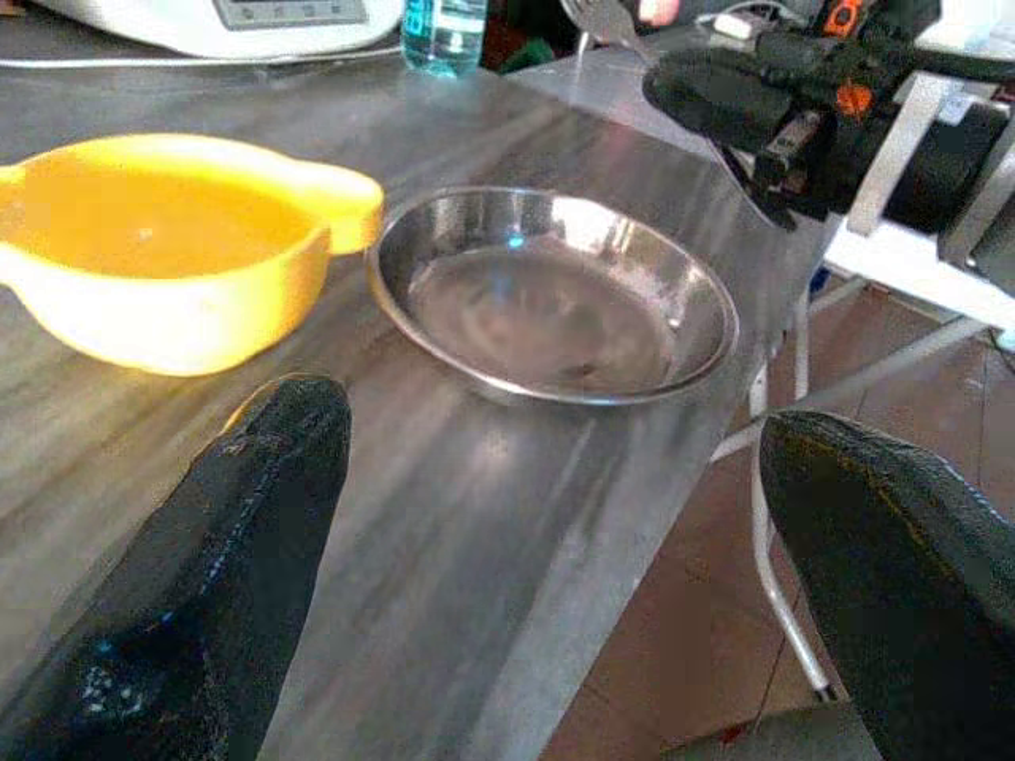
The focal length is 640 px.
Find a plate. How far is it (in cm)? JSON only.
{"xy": [668, 262], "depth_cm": 32.4}
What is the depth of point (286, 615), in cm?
7.7
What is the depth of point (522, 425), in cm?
25.1
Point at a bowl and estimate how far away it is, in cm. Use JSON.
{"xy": [159, 238], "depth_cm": 25.0}
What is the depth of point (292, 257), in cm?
21.0
